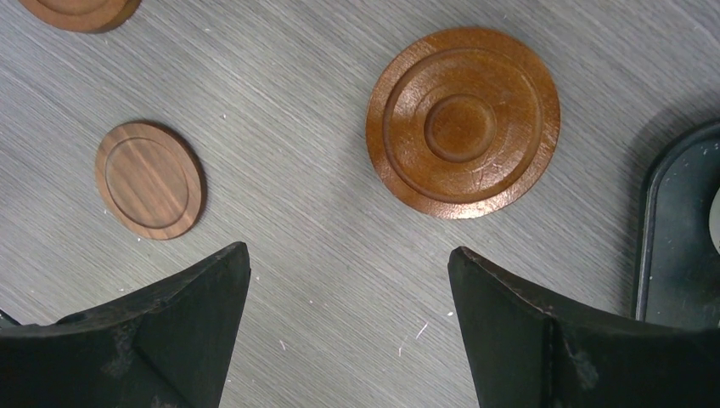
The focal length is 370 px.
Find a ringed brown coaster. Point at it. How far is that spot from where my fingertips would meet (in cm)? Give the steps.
Where the fingertips would meet: pixel (348, 253), depth: about 14.9 cm
Ringed brown coaster: pixel (464, 122), depth: about 21.6 cm
Forward = object depth - fingertip depth = 21.6 - 14.9 = 6.7 cm
Right of the fingertips: about 6.7 cm
Down from the fingertips: about -6.8 cm
Distance = sqrt(forward^2 + right^2 + down^2) = sqrt(6.7^2 + 6.7^2 + (-6.8)^2) = 11.7 cm
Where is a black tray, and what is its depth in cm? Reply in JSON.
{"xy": [678, 258], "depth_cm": 21.9}
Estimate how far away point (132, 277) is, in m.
0.31
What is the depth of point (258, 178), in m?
0.26
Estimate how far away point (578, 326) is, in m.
0.07
